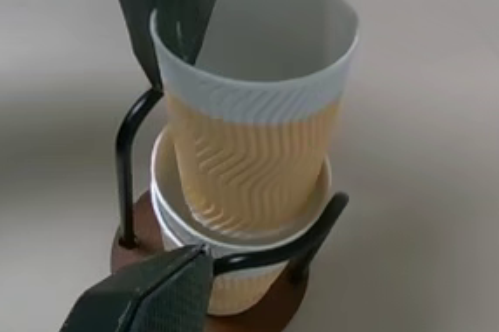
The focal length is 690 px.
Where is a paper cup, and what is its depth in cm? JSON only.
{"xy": [255, 105], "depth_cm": 20.8}
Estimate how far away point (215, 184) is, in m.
0.24
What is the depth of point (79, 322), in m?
0.07
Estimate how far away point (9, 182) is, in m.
0.35
